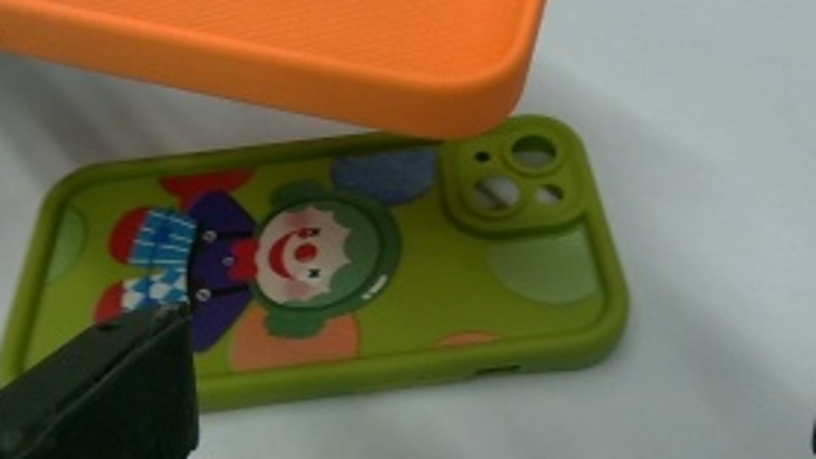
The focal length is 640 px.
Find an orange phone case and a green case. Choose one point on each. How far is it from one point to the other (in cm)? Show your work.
Orange phone case: pixel (352, 21), depth: about 12.1 cm
Green case: pixel (384, 261), depth: about 16.2 cm
Offset across the image: about 4.5 cm
Depth offset = 16.2 - 12.1 = 4.1 cm
Total distance = sqrt(offset across the image^2 + depth offset^2) = sqrt(4.5^2 + 4.1^2) = 6.1 cm
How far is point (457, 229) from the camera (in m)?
0.166
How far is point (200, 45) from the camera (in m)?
0.099
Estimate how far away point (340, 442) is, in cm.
14.9
